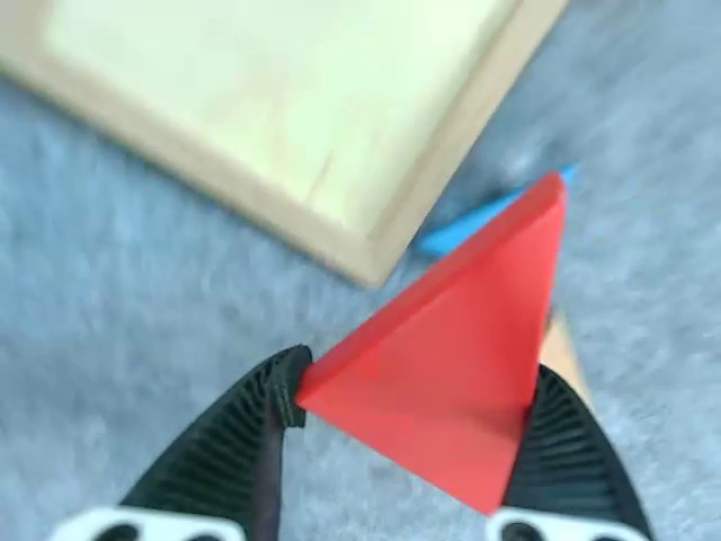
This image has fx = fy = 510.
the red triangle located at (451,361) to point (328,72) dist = 83mm.
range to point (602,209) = 150mm.
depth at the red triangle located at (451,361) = 102mm.
